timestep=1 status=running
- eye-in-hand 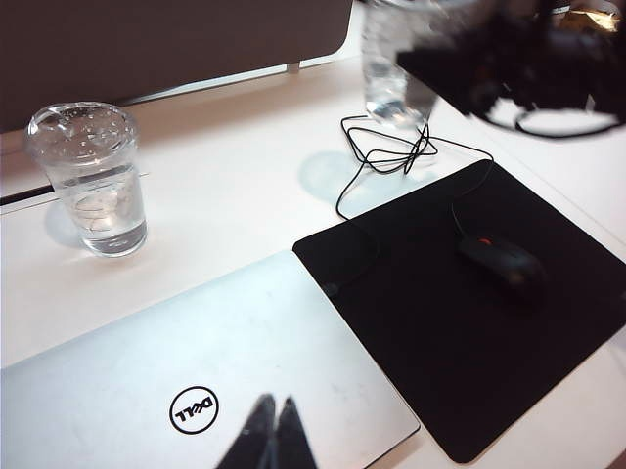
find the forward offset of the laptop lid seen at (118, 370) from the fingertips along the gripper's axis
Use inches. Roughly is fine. 9
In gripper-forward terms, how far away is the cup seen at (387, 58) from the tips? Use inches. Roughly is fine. 14
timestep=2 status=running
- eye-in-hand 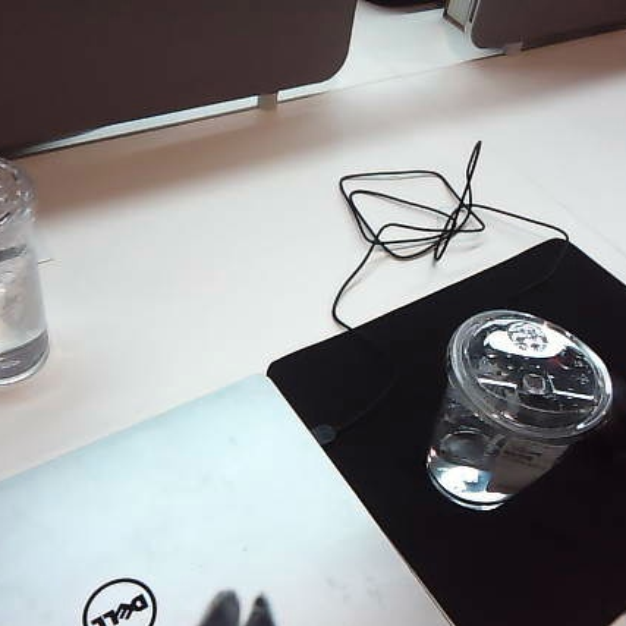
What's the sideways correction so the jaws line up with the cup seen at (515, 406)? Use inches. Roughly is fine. right 5
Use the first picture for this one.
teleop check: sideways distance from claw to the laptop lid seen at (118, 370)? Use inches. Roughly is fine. left 7
